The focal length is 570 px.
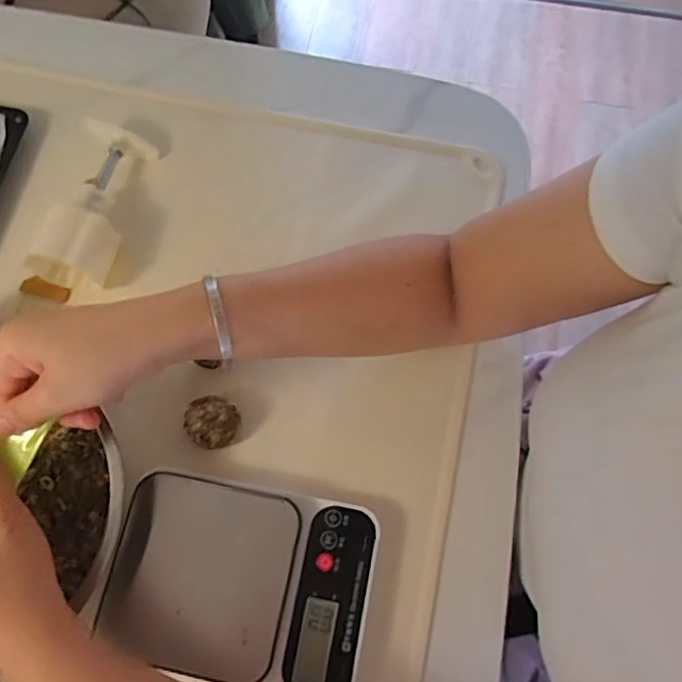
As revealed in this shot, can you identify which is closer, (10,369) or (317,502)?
(10,369)

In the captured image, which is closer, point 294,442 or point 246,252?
point 294,442

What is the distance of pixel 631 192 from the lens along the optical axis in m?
0.277

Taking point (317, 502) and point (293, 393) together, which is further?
point (293, 393)

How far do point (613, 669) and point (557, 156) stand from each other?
1204 millimetres

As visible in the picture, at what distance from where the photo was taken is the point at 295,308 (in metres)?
0.361

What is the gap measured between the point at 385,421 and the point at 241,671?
0.199 metres

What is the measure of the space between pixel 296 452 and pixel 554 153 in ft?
3.622

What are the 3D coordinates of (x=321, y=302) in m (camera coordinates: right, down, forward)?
(-0.013, -0.025, 0.367)

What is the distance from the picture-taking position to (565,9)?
1295 millimetres

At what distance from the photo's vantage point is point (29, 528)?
0.328 metres

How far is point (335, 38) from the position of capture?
138.9 cm

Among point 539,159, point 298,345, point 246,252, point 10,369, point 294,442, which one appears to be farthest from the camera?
point 539,159

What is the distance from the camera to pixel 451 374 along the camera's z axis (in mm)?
447

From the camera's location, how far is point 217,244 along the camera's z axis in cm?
50.2

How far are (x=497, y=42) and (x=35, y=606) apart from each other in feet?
4.641

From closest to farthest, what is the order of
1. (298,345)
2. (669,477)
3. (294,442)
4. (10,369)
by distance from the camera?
(669,477), (10,369), (298,345), (294,442)

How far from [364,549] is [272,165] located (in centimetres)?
33.7

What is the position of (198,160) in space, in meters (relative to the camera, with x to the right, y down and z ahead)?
(-0.131, -0.166, 0.522)

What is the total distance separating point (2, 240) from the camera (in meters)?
0.526

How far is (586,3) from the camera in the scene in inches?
50.46

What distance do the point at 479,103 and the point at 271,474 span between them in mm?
390

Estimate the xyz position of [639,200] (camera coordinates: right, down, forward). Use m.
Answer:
(0.145, -0.068, 0.275)
